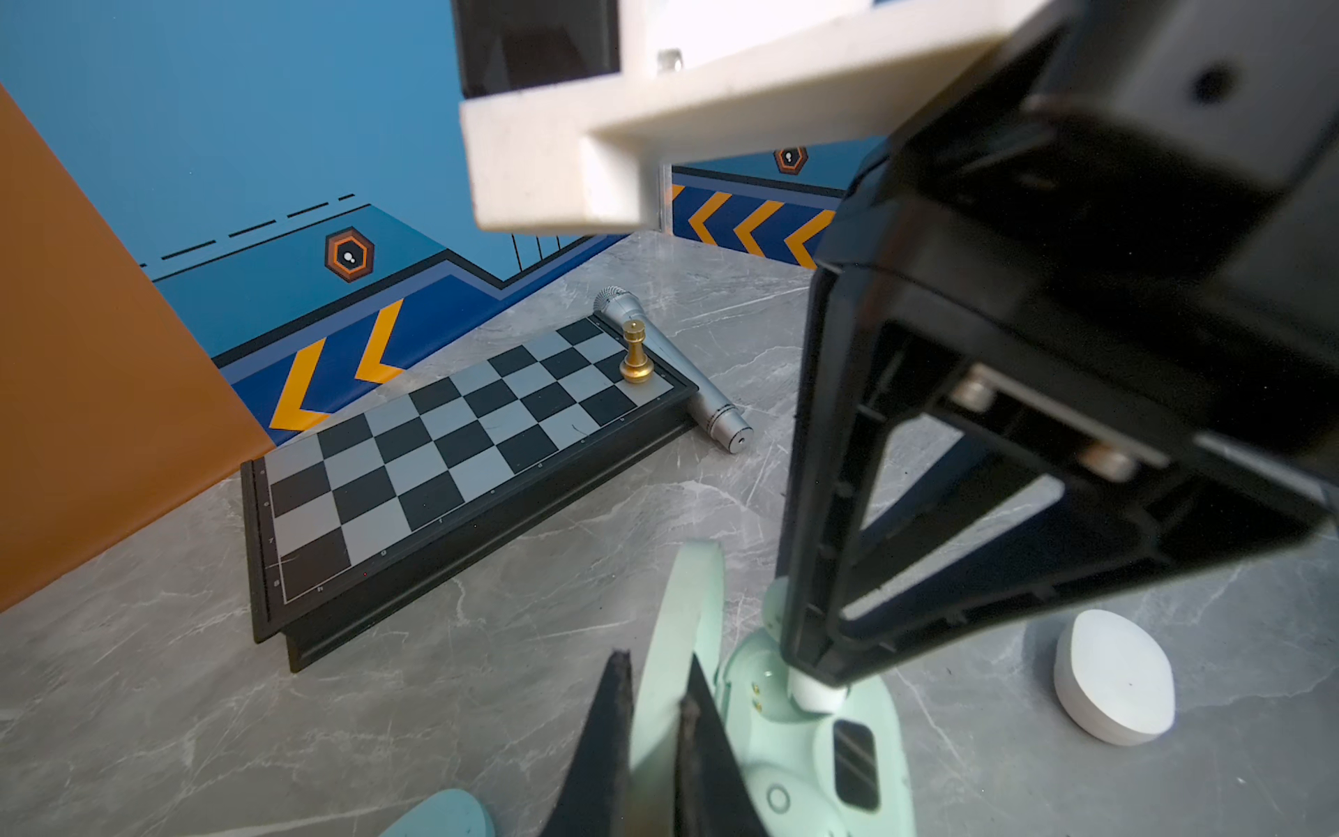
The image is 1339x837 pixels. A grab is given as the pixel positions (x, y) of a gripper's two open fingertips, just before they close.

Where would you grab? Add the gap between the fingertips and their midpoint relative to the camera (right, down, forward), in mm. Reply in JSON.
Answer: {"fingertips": [[613, 357], [659, 365]], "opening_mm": 40, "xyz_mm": [-14, -38, 393]}

